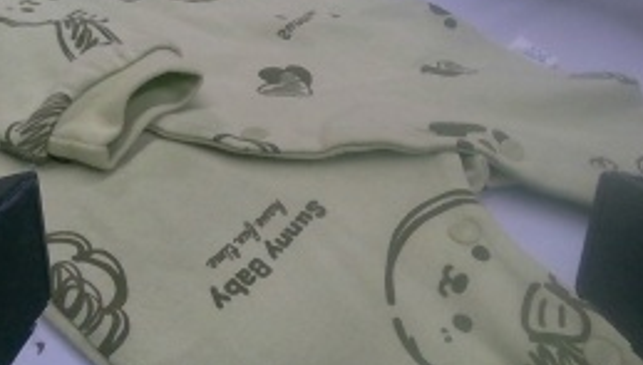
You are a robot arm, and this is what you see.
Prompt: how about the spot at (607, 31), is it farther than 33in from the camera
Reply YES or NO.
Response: NO

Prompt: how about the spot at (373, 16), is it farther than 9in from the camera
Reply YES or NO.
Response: YES

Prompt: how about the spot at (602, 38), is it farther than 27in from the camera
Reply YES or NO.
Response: NO

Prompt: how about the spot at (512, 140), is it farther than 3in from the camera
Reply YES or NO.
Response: YES

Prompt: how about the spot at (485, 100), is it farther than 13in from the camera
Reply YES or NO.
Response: NO

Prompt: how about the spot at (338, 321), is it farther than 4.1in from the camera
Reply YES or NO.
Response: YES

